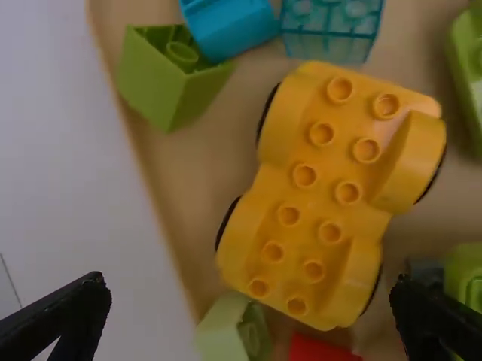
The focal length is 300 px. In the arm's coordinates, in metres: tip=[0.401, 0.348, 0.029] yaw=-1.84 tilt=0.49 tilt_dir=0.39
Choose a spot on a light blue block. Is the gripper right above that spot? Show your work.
Light blue block: at (335, 31)
Going straight down, the gripper lands at: (266, 265)
Gap right in the picture ≈ 0.025 m
Gap up in the picture ≈ 0.085 m
Picture right, in the arm's axes = (cos(yaw), sin(yaw)) = (cos(-1.84), sin(-1.84)) = (-0.266, -0.964)
Picture up, in the arm's axes = (-sin(yaw), cos(yaw)) = (0.964, -0.266)
Move = gap right · picture right + gap up · picture up = 0.025 · (-0.266, -0.964) + 0.085 · (0.964, -0.266) = (0.075, -0.047) m
Target = tip + move = (0.401, 0.348) + (0.075, -0.047) = (0.476, 0.301) m
Distance to move = √(0.075² + (-0.047)²) = 0.089 m
Lined up (within 0.02 m)? 0.089 ≥ 0.02, so no
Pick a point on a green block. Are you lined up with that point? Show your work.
Green block: at (166, 80)
Going straight down, the gripper lands at: (266, 265)
Gap right in the picture ≈ -0.038 m
Gap up in the picture ≈ 0.073 m
Picture right, in the arm's axes = (cos(yaw), sin(yaw)) = (cos(-1.84), sin(-1.84)) = (-0.266, -0.964)
Picture up, in the arm's axes = (-sin(yaw), cos(yaw)) = (0.964, -0.266)
Move = gap right · picture right + gap up · picture up = -0.038 · (-0.266, -0.964) + 0.073 · (0.964, -0.266) = (0.080, 0.017) m
Target = tip + move = (0.401, 0.348) + (0.080, 0.017) = (0.481, 0.365) m
Distance to move = √(0.080² + 0.017²) = 0.082 m
Lined up (within 0.02 m)? 0.082 ≥ 0.02, so no
